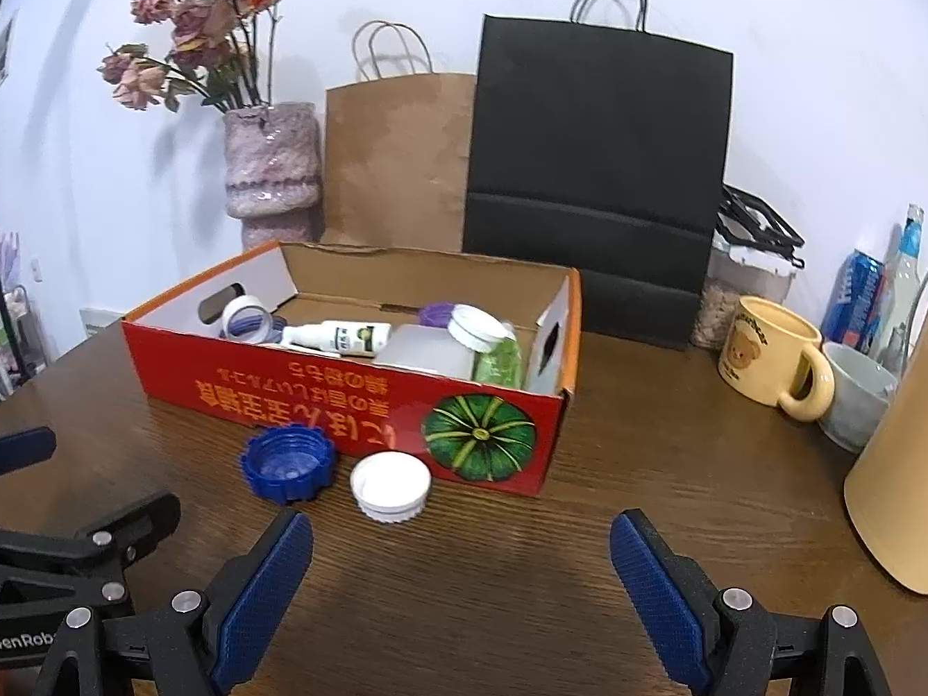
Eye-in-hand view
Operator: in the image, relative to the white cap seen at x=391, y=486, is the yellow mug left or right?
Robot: Right
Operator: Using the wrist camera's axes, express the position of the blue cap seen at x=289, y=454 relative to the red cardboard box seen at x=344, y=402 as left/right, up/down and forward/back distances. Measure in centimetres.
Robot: Left 3.8cm, then down 3.1cm, then forward 0.9cm
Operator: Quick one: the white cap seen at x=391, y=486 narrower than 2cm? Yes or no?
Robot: No
